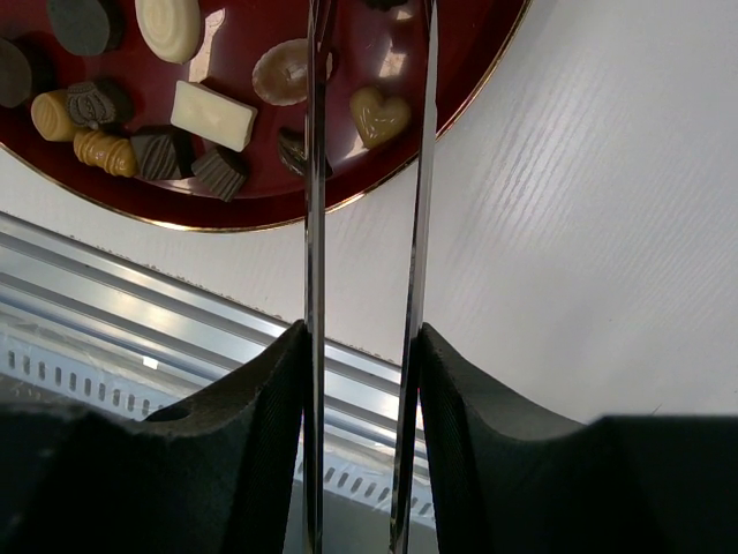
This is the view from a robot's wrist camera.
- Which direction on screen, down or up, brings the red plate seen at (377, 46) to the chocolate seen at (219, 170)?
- down
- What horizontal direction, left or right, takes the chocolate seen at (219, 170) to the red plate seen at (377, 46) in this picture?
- right
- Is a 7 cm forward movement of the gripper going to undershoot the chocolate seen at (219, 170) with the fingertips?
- yes
